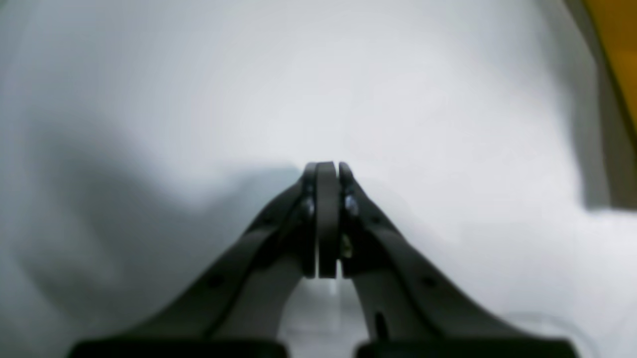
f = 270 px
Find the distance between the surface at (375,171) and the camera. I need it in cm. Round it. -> Around 14 cm.
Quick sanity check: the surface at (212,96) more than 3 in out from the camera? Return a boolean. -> True
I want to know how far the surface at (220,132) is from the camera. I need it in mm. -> Around 154 mm.
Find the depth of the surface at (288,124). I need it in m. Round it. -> Around 0.15 m.
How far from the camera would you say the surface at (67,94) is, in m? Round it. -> Around 0.18 m.
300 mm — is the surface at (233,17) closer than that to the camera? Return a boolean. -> True
